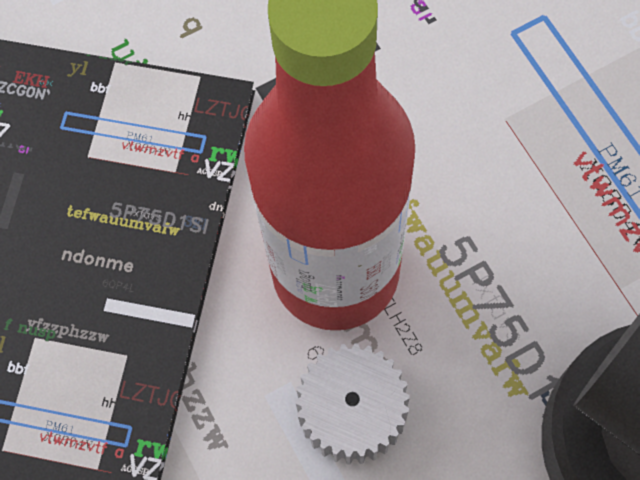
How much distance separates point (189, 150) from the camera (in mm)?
529

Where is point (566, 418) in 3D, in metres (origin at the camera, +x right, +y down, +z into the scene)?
(0.102, 0.074, 0.457)

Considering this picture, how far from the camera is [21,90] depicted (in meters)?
0.543

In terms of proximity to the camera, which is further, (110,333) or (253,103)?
(253,103)

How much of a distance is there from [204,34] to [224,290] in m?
0.136

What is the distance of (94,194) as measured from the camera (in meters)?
0.523

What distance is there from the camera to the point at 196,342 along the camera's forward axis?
0.509 metres

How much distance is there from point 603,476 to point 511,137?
0.172m

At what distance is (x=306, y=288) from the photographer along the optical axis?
45.2cm

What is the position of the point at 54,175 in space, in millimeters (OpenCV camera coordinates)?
(-126, -31, 527)

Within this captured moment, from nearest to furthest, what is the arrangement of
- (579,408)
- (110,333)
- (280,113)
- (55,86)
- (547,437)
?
(280,113), (579,408), (547,437), (110,333), (55,86)

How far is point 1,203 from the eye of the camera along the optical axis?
1.716 feet

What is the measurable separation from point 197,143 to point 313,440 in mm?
155

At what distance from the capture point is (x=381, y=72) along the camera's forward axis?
21.71 inches

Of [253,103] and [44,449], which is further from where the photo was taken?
[253,103]

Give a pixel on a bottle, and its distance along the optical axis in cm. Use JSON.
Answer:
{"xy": [330, 165], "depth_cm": 35.4}

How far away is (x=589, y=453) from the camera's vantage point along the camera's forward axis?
453 mm

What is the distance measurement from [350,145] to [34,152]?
0.768ft
